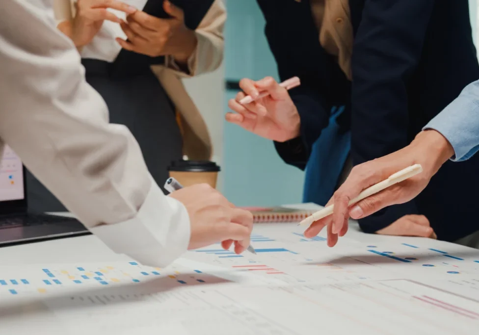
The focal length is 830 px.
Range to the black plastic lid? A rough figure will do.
1.3 m
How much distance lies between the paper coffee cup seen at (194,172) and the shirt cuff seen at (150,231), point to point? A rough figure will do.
0.4 m
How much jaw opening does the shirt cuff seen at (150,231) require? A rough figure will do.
0.1 m
